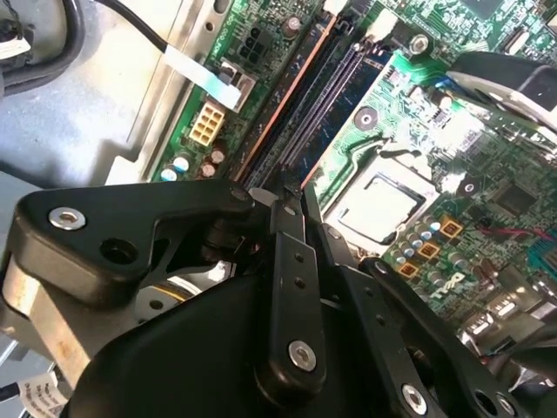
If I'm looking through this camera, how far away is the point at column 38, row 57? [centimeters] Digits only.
16.7
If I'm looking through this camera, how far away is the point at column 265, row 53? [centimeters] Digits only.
15.3
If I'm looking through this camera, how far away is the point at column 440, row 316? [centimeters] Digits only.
25.0
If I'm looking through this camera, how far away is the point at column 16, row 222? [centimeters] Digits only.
6.5
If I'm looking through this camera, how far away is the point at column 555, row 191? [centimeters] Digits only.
19.7
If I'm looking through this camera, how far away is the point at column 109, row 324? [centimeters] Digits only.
6.6
